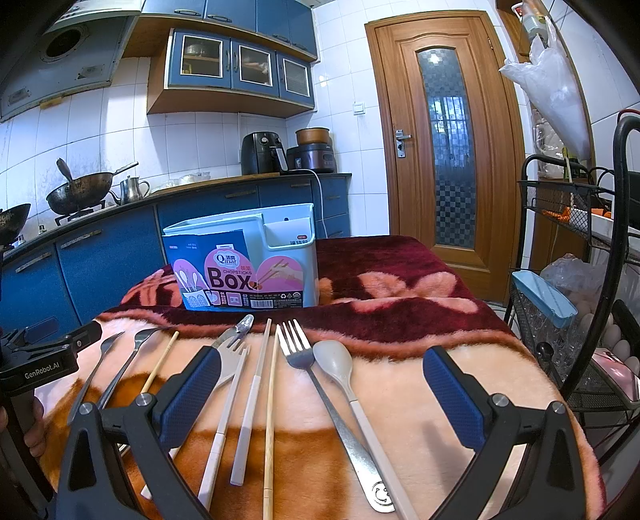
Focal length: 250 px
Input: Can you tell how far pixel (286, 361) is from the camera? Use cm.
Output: 19.3 centimetres
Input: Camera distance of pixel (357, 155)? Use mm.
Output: 1454 millimetres
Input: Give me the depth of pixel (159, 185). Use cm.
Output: 102.6 centimetres
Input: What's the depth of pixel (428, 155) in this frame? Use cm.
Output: 120.5 centimetres
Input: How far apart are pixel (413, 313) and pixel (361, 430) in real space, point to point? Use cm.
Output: 14.3 centimetres
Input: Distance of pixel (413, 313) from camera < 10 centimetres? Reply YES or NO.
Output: NO
